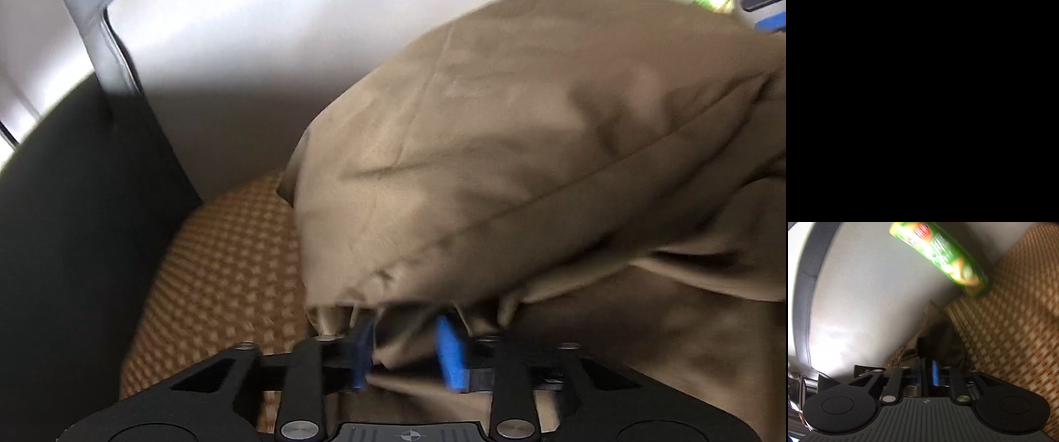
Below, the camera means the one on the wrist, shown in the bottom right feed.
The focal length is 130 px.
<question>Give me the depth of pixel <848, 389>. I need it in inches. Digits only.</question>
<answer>2.4</answer>
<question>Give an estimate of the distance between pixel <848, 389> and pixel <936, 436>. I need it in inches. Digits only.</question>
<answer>2.2</answer>
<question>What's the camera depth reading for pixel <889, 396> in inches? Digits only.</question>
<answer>2.4</answer>
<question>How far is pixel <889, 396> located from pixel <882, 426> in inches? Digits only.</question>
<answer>0.8</answer>
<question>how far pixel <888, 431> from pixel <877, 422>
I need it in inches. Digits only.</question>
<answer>0.3</answer>
